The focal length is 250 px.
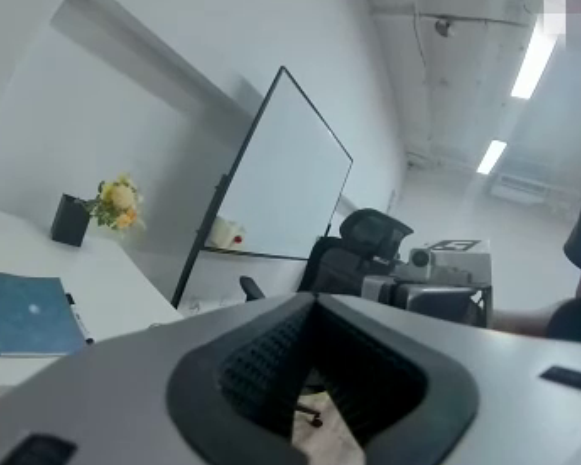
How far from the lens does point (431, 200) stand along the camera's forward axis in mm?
5035

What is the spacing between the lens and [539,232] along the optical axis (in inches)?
148.26

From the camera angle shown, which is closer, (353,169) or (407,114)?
(353,169)

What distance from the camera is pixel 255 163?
1.12 meters

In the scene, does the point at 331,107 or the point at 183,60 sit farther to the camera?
the point at 331,107

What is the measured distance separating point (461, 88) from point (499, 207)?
307.2cm

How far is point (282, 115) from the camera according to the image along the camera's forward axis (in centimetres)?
114.0

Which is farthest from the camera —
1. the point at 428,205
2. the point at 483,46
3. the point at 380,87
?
the point at 428,205

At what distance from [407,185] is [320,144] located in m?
4.57

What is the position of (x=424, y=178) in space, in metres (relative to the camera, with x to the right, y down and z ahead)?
(3.019, -1.126, 5.144)

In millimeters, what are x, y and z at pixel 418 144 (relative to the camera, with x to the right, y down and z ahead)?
(2438, -1605, 4258)

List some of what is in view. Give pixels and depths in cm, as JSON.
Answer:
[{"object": "whiteboard", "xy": [281, 188], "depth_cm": 136.3}]

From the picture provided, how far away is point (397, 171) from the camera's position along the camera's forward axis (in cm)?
461.4

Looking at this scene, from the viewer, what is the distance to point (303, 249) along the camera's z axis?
1.84 meters

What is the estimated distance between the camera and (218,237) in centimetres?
103.4

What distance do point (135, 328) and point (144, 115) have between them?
83.3 centimetres

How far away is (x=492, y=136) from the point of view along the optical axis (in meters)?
3.13

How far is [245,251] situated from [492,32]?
9.645 feet
